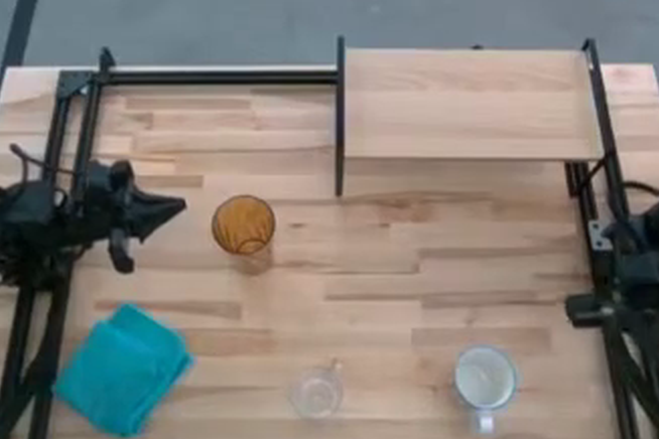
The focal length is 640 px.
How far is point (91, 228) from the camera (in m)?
0.861
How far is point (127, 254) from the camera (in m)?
0.815
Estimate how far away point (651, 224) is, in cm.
80.4
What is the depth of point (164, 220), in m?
0.898
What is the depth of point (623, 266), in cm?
74.1
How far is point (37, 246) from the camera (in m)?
0.857
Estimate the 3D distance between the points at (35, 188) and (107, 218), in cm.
10.2
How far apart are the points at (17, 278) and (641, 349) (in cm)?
82.6
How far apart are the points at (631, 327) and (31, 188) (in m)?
0.744
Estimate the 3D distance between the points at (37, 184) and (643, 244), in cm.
76.0
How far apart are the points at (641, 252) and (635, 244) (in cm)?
7.5
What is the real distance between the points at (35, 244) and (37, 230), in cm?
5.7
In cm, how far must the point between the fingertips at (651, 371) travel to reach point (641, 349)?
2.5
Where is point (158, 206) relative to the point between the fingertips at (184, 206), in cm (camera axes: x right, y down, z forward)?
-3.3, -0.1, -1.6
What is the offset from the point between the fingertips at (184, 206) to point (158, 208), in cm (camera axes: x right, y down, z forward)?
-3.2, 0.2, -1.9
